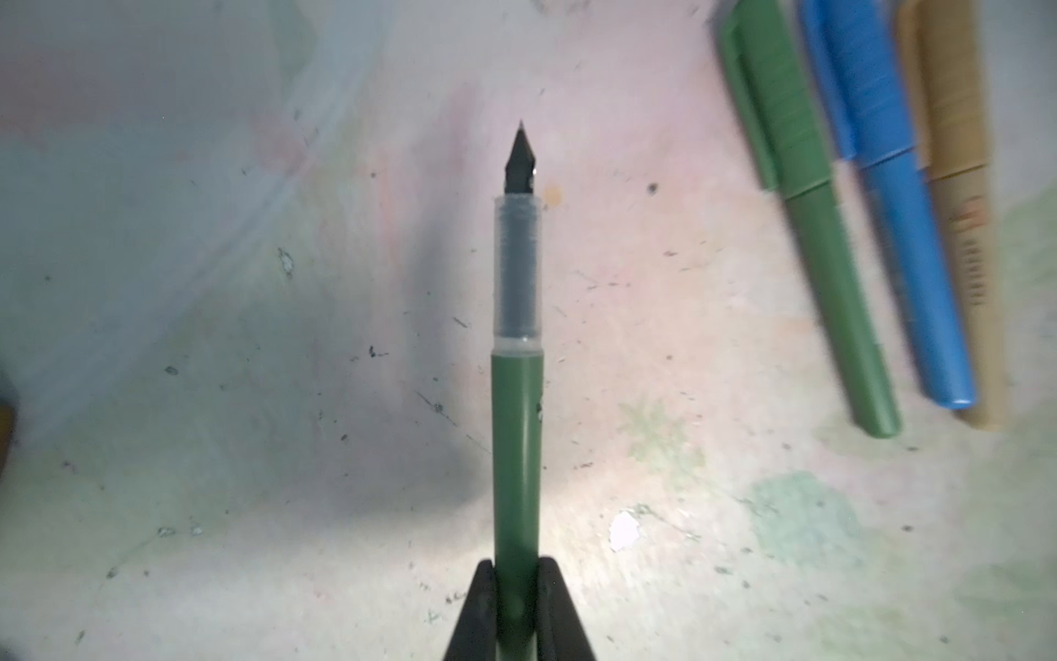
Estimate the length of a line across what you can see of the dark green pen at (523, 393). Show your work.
Real size ≈ 1.1 cm
Endpoints: (491, 393), (542, 393)
Apparent size = 542 - 491 = 51 px
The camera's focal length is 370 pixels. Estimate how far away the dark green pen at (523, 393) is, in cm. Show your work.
Distance from the camera = focal length × real size / apparent size = 370 × 1.1 / 51 = 8.0 cm
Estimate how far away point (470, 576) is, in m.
0.120
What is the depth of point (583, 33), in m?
0.111
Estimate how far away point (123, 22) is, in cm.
10.4
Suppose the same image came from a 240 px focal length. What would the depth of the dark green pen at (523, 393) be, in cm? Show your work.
Distance from the camera = focal length × real size / apparent size = 240 × 1.1 / 51 = 5.2 cm
